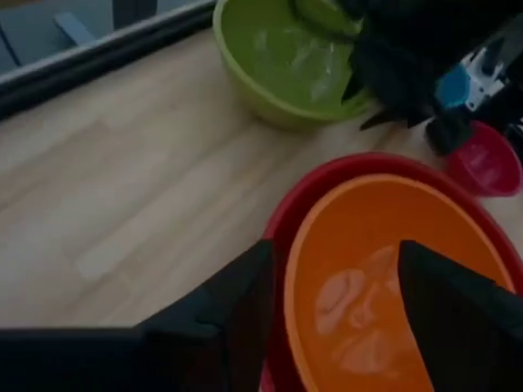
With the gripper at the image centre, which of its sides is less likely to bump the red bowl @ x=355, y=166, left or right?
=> left
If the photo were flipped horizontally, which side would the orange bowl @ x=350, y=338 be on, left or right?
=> left
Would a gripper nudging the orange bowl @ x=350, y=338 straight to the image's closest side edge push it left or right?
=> right
